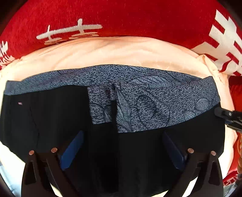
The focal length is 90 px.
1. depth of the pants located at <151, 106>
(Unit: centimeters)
12.4 cm
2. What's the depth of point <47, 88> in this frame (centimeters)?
13.6 cm
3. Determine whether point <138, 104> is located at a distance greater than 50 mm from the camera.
Yep
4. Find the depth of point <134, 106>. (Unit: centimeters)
12.4 cm
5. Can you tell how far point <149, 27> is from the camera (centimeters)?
13.1 cm
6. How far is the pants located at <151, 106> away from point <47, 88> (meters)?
0.186 m
